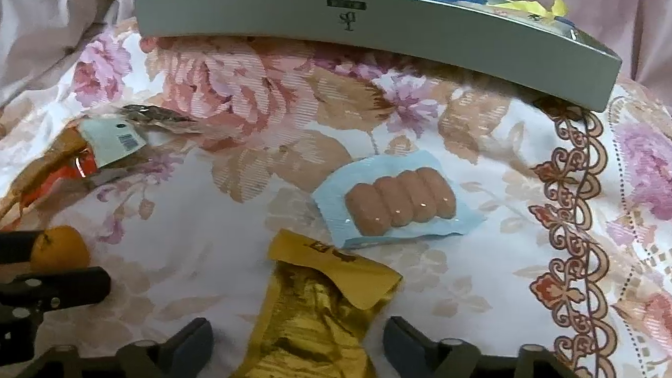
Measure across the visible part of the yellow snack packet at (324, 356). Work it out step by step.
Physical span: about 5.6 cm
Opposite edges: (252, 330), (376, 375)
Span in pixels = sqrt((376 - 252)^2 + (375 - 330)^2) = 132 px
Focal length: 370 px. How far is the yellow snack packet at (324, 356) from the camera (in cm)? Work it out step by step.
Distance = focal length * physical span / span in pixels = 370 * 5.6 / 132 = 15.7 cm
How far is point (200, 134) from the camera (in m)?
0.266
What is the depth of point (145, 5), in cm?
23.6
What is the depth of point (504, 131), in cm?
19.7
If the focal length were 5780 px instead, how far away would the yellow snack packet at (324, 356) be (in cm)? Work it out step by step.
Distance = focal length * physical span / span in pixels = 5780 * 5.6 / 132 = 245.2 cm
